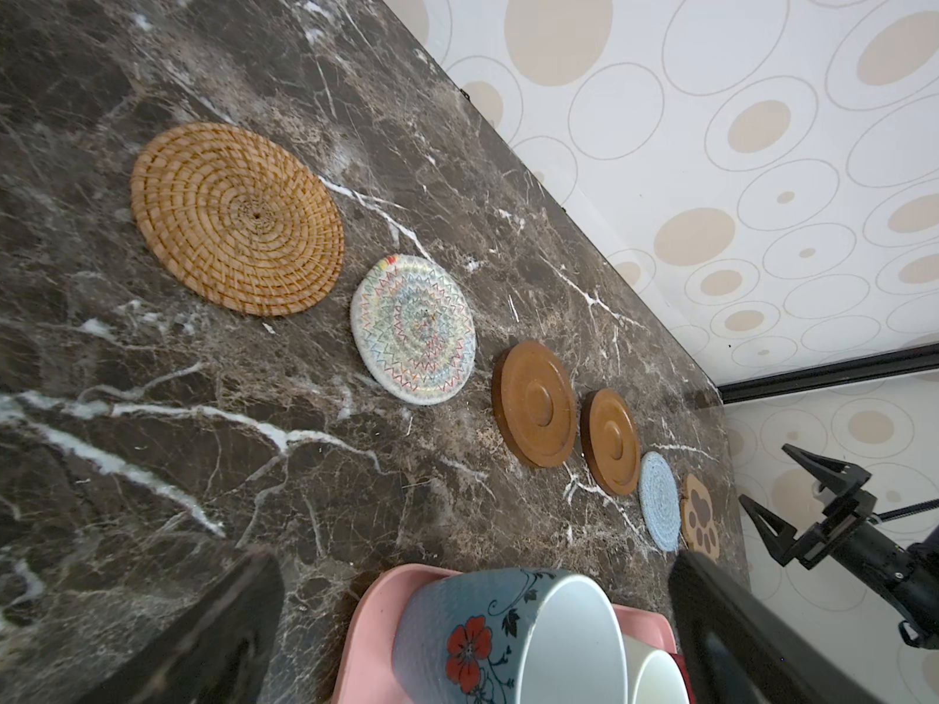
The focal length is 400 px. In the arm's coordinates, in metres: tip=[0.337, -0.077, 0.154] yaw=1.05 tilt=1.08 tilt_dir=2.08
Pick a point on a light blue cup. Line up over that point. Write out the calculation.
Light blue cup: at (503, 636)
Where the gripper would land: (261, 556)
Gap right in the picture ≈ 0.066 m
Gap up in the picture ≈ -0.028 m
Picture right, in the arm's axes = (cos(yaw), sin(yaw)) = (cos(1.05), sin(1.05)) = (0.498, 0.867)
Picture up, in the arm's axes = (-sin(yaw), cos(yaw)) = (-0.867, 0.498)
Move = gap right · picture right + gap up · picture up = 0.066 · (0.498, 0.867) + (-0.028) · (-0.867, 0.498) = (0.057, 0.043) m
New position = tip + move = (0.337, -0.077) + (0.057, 0.043) = (0.394, -0.034) m
Length of the move = √(0.057² + 0.043²) = 0.071 m
Lined up already (within 0.02 m)? 0.071 ≥ 0.02, so no
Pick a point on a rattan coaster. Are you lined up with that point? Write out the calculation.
Rattan coaster: at (237, 218)
Where the gripper would land: (261, 556)
Gap right in the picture ≈ -0.045 m
Gap up in the picture ≈ 0.159 m
Picture right, in the arm's axes = (cos(yaw), sin(yaw)) = (cos(1.05), sin(1.05)) = (0.498, 0.867)
Picture up, in the arm's axes = (-sin(yaw), cos(yaw)) = (-0.867, 0.498)
Move = gap right · picture right + gap up · picture up = -0.045 · (0.498, 0.867) + 0.159 · (-0.867, 0.498) = (-0.160, 0.040) m
New position = tip + move = (0.337, -0.077) + (-0.160, 0.040) = (0.177, -0.037) m
Length of the move = √((-0.160)² + 0.040²) = 0.165 m
Lined up (within 0.02 m)? 0.165 ≥ 0.02, so no
